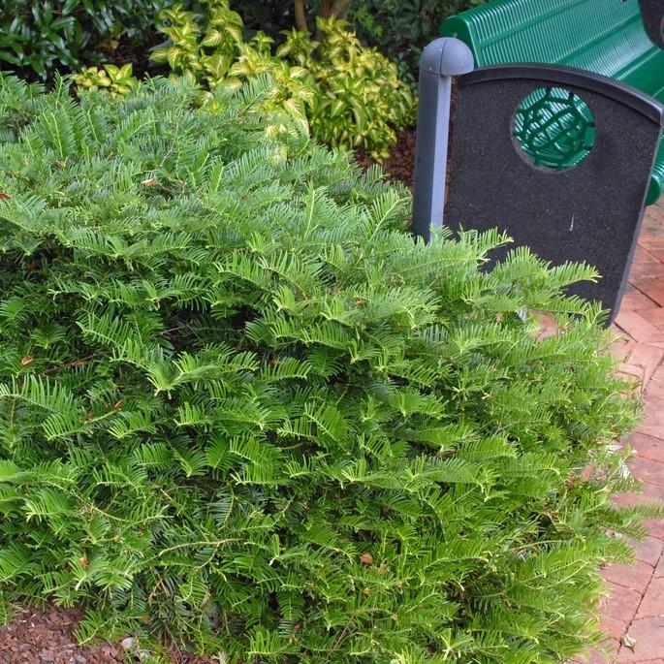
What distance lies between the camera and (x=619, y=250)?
4.02 meters

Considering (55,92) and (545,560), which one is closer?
(545,560)

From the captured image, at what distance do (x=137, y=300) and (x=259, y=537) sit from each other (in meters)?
0.69

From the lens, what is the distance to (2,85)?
3496 mm

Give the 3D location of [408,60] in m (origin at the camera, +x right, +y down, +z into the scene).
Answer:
(0.56, -1.98, 6.79)

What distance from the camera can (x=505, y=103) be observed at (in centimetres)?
400

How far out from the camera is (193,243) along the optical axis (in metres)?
2.58

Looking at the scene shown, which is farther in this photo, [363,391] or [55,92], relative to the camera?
[55,92]

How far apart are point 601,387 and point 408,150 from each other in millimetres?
3697

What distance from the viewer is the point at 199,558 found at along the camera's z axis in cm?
235

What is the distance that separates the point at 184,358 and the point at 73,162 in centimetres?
98

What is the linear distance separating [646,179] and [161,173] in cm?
206

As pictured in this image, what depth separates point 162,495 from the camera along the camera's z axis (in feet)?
7.76

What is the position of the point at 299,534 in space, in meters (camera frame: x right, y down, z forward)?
(-0.08, 0.52, 2.36)

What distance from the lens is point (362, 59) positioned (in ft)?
18.8

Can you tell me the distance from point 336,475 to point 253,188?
3.55ft

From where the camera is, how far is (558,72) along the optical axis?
3.80 metres

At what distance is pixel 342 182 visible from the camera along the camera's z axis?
3.42 metres

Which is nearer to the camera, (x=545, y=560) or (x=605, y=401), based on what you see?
(x=545, y=560)

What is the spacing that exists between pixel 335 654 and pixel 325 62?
4.22 metres

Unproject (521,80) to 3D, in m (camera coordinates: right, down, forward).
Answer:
(0.80, -1.06, 3.91)
